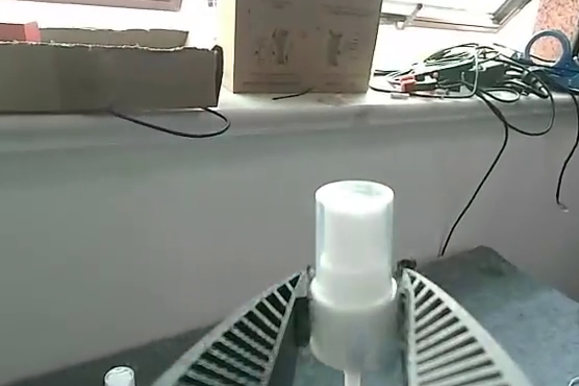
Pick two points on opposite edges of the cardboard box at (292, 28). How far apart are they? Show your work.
Physical size ≈ 18.5 cm
Edges: (220, 28), (377, 28)
Size in pixels = 377 - 220 = 157 px
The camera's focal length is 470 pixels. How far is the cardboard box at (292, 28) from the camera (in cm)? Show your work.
Distance from the camera = focal length × physical size / size in pixels = 470 × 18.5 / 157 = 55.4 cm
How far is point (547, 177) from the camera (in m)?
0.89
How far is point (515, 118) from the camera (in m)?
0.74
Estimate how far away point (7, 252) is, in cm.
41.6
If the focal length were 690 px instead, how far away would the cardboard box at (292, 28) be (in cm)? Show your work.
Distance from the camera = focal length × physical size / size in pixels = 690 × 18.5 / 157 = 81.3 cm
